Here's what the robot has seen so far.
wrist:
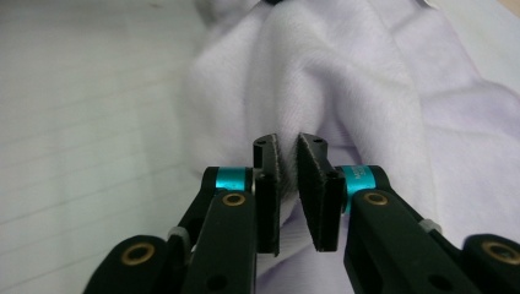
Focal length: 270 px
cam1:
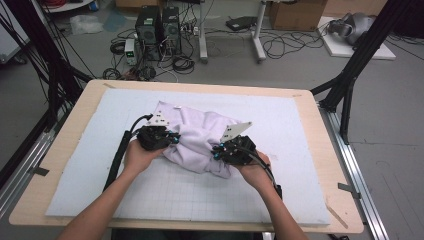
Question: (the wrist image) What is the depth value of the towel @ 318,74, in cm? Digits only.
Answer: 14.3

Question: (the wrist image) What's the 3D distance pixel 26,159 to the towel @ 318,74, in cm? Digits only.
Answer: 19.9

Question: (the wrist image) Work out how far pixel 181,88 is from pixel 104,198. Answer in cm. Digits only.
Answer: 9.8

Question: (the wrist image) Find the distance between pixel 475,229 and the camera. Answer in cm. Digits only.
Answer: 17.3

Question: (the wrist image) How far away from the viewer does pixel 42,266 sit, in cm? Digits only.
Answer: 15.0

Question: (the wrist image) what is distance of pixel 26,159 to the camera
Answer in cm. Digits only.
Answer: 17.9

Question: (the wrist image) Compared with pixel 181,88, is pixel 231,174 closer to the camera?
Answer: yes

